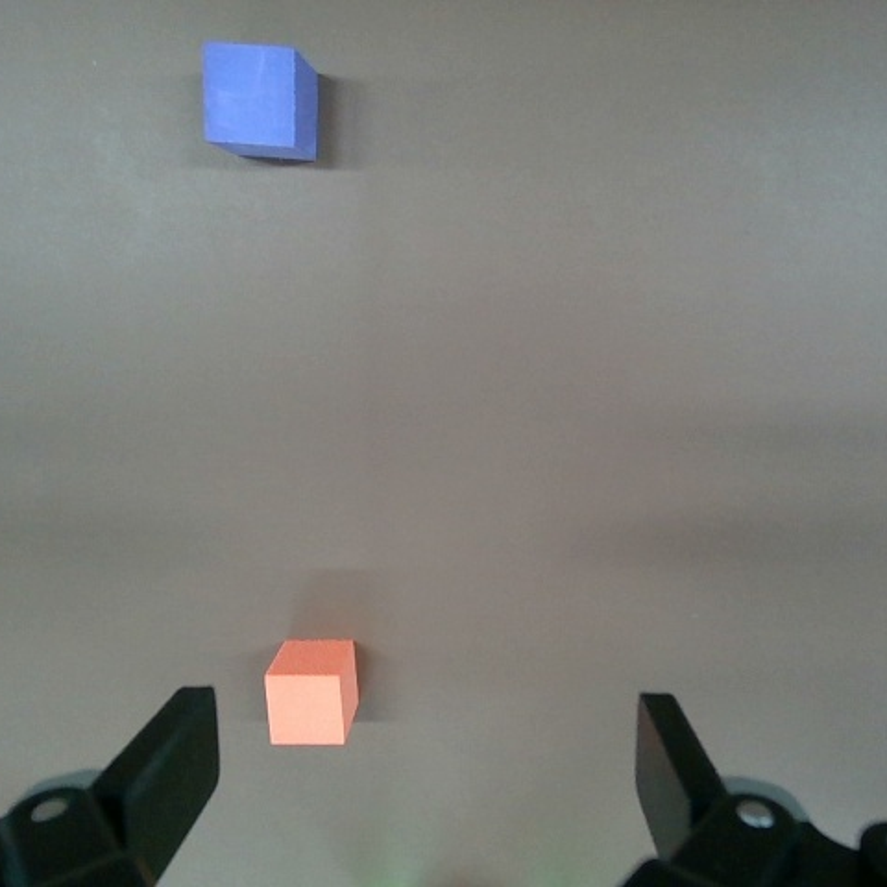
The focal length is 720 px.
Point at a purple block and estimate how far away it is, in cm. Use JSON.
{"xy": [263, 98], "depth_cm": 45.8}
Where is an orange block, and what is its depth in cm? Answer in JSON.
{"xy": [311, 693], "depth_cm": 56.5}
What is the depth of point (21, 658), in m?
0.622
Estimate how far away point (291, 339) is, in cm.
55.2
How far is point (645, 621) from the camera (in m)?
0.607
